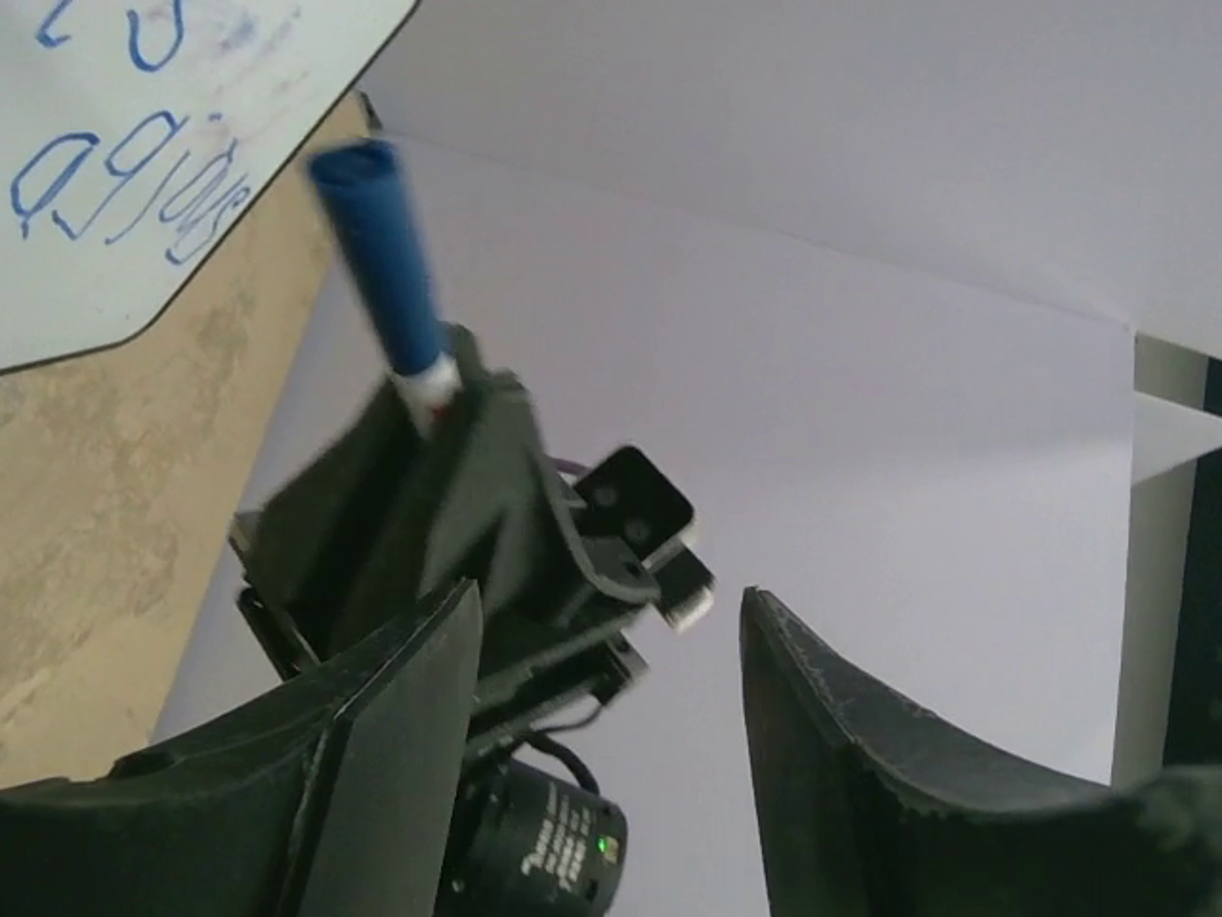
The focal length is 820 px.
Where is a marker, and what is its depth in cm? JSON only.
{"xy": [359, 182], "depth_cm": 9.9}
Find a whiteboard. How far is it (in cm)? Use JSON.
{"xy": [67, 132], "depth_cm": 31.8}
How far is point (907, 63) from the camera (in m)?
0.66
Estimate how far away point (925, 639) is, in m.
0.86
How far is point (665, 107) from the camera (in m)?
0.79
